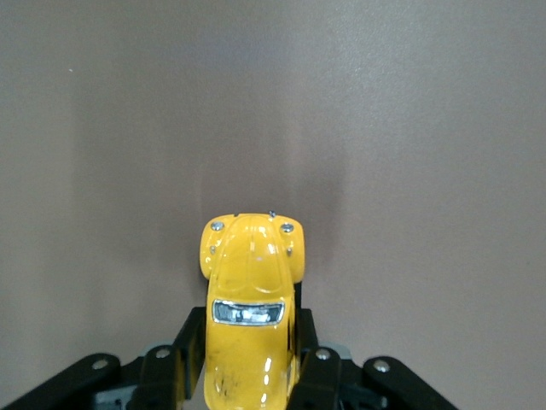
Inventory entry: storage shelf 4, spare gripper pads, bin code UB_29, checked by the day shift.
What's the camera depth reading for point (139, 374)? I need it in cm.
11.2

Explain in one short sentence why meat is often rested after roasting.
Resting lets the juices settle back into the meat so less is lost when it is cut.

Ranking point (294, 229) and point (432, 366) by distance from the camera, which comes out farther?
point (432, 366)

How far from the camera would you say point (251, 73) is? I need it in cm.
16.9

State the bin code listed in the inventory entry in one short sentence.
The bin code is UB_29.

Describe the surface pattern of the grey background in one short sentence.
It is a plain grey surface with soft shadows and no printed pattern.

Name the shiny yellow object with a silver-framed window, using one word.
Car

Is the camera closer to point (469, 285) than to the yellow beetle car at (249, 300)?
Nope.

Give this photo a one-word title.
Grip

